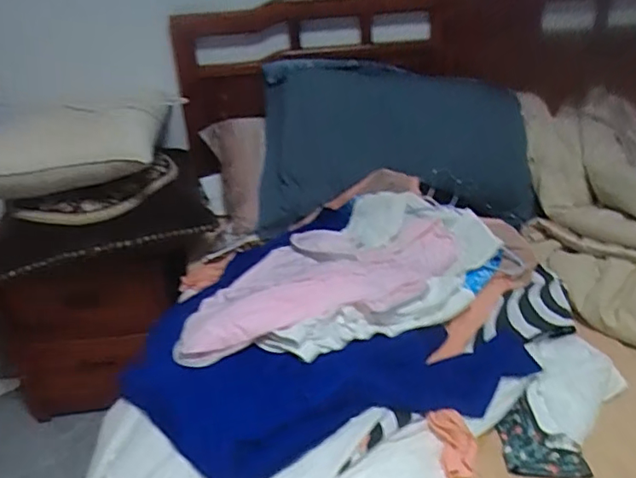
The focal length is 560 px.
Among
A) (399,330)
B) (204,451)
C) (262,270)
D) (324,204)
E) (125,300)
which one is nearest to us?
(204,451)

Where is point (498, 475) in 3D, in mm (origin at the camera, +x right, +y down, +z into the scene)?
(273, 357, 847)

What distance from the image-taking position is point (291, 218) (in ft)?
4.42

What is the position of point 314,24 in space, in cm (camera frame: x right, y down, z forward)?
(-1.0, -55.2, 143.8)

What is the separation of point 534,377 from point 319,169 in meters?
0.65

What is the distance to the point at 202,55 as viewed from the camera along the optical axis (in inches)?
58.74

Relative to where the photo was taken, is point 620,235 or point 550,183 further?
point 550,183

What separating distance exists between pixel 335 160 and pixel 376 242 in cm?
22.8

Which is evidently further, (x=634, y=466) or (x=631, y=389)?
(x=631, y=389)

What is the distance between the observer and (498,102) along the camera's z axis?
1.33 meters

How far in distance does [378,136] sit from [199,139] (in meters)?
0.59

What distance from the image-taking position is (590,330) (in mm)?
1062

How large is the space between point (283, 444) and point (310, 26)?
104.9cm

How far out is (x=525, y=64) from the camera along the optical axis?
154.9 cm

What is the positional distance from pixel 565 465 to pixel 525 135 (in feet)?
2.64

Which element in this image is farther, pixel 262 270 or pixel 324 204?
pixel 324 204

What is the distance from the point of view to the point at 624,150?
1419mm

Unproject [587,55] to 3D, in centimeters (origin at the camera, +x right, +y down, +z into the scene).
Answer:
(75.9, -51.4, 157.2)

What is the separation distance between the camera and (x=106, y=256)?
1287 mm

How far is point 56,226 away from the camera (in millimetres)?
1280

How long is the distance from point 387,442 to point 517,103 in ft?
2.96

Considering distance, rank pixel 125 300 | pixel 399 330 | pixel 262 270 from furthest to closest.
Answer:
pixel 125 300 > pixel 262 270 > pixel 399 330

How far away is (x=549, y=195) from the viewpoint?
1.38m
